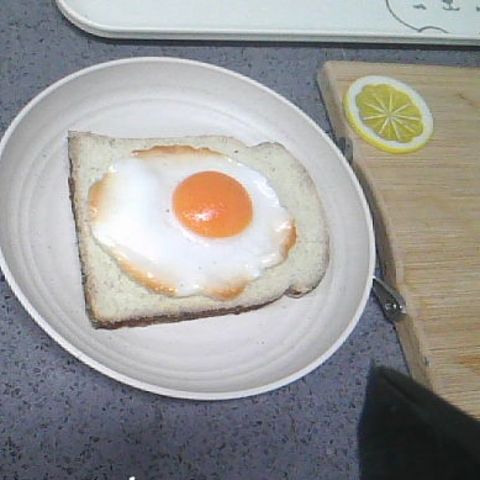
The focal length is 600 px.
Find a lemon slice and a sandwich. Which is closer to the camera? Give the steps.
Lemon slice: pixel (390, 114), depth: about 38.4 cm
Sandwich: pixel (194, 222), depth: about 30.2 cm
Comparison: 30.2 < 38.4
Answer: sandwich
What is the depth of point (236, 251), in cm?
30.3
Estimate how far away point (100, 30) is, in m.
0.372
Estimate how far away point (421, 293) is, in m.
0.328
